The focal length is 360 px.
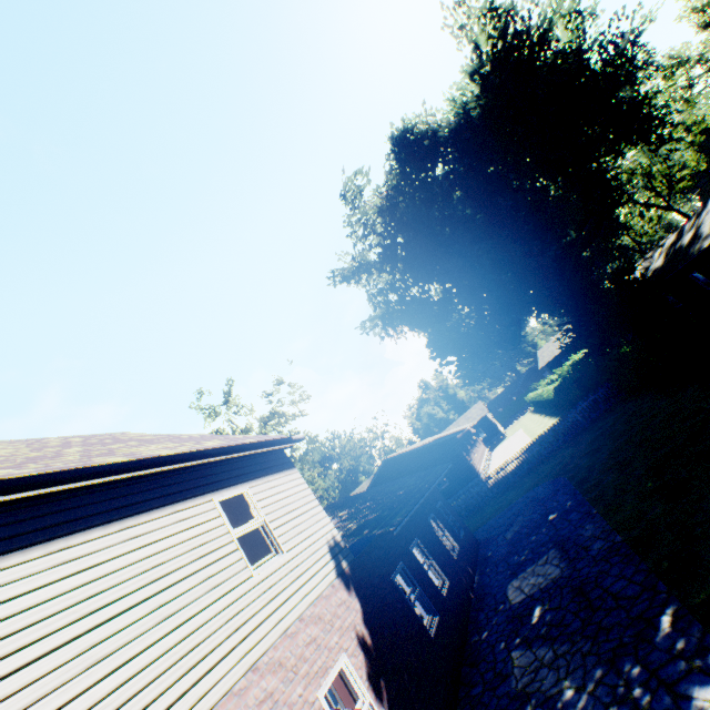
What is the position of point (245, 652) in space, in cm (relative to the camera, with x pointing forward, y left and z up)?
(511, 157, -429)

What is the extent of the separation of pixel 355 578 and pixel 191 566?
411 centimetres

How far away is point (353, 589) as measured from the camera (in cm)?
777

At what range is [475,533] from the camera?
61.3 feet

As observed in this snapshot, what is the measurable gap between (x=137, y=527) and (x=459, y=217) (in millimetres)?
27221

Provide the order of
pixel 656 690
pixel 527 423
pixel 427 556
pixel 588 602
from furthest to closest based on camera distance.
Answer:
1. pixel 527 423
2. pixel 427 556
3. pixel 588 602
4. pixel 656 690

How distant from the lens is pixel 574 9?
21.2m

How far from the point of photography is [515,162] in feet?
89.9

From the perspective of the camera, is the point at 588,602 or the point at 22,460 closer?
the point at 22,460

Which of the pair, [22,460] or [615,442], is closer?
[22,460]

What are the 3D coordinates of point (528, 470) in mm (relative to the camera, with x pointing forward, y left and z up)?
(22469, -10989, -7337)

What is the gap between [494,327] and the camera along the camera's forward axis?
32.7 metres

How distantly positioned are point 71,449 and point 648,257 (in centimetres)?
5859

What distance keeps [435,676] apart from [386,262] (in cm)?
2975

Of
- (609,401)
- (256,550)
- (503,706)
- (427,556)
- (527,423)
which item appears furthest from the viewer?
(527,423)

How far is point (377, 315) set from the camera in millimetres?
35938

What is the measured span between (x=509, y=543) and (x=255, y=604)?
37.7 feet

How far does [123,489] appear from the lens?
5492 mm

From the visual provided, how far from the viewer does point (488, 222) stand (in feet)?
88.7

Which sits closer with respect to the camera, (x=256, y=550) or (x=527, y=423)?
(x=256, y=550)

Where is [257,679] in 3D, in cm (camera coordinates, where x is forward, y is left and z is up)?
(497, 136, -455)

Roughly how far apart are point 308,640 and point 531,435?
34.9 meters

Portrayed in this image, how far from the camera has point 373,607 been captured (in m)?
7.84
